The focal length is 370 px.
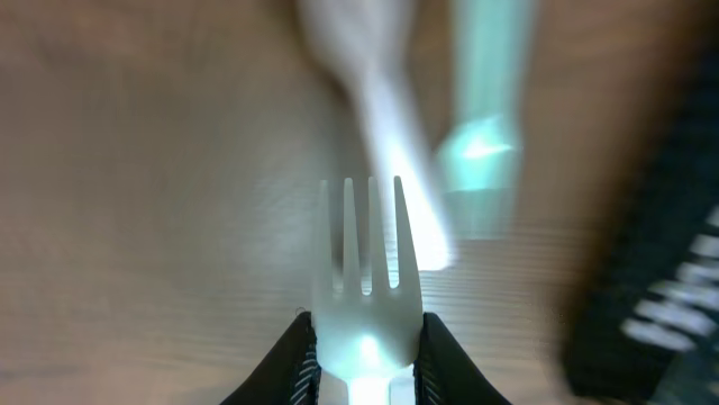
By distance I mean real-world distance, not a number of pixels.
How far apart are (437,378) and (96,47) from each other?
0.181 meters

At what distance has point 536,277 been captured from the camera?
0.676ft

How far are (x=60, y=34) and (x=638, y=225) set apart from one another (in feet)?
0.901

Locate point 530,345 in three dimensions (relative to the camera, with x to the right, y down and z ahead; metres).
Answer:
(0.106, 0.089, 0.226)

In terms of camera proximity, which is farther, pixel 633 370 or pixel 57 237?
pixel 633 370

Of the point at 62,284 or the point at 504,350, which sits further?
the point at 504,350

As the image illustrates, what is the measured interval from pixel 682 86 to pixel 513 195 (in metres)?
0.087

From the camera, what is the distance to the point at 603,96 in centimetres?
16.7

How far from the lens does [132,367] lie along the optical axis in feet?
0.729

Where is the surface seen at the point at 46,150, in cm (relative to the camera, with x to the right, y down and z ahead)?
(-14.7, -2.5, 16.9)

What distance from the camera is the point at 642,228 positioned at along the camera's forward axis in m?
0.175

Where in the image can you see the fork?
[365, 320]

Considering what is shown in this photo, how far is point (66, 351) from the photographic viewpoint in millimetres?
216

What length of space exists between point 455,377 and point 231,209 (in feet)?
0.490

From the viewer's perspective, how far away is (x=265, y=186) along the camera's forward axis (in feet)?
0.588

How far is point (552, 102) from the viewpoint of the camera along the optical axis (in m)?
0.168

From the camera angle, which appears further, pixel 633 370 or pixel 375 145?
pixel 633 370

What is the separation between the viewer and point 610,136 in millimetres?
175
